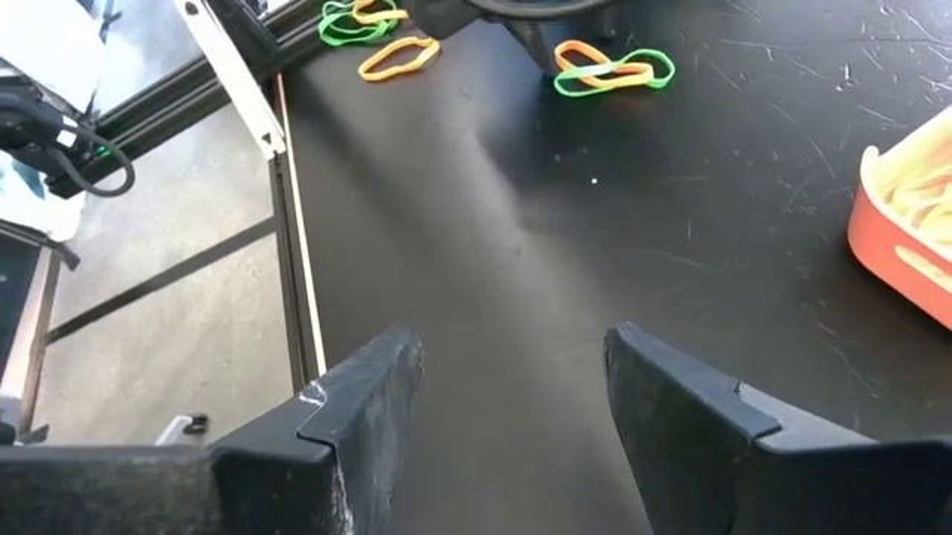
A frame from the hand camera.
Does the orange basket located at (897, 251) lie on the left-hand or right-hand side of the gripper?
=> Right for the orange basket located at (897, 251).
remaining end effector advance to the orange basket located at (897, 251)?
=> Roughly 8.8 centimetres ahead of the tips.
